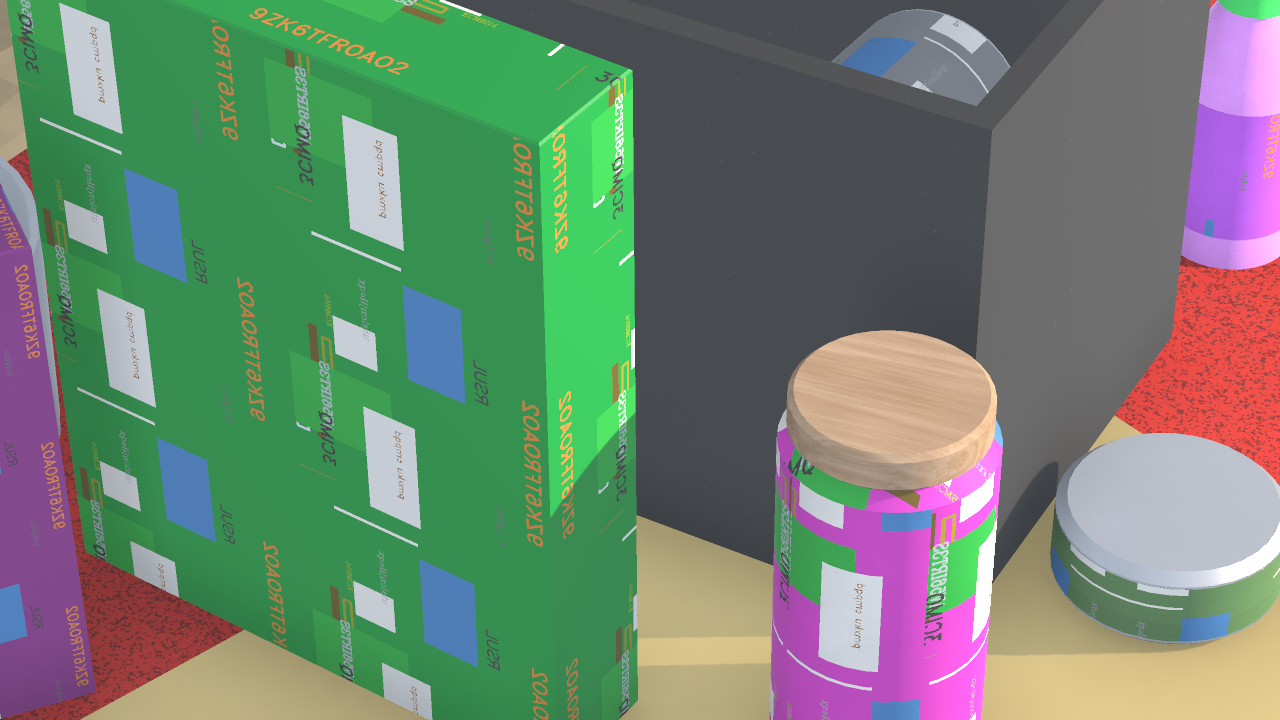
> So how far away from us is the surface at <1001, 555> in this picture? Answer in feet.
around 4.1 feet
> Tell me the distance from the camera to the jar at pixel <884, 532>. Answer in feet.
around 3.5 feet
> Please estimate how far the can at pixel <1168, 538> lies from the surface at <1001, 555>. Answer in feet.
around 0.2 feet
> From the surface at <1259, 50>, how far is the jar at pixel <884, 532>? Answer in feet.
around 1.2 feet
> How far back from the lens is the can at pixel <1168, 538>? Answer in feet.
around 4.0 feet
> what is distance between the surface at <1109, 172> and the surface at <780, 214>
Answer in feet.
around 0.4 feet
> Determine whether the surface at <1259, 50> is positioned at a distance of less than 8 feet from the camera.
yep
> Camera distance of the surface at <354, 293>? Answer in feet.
around 3.6 feet
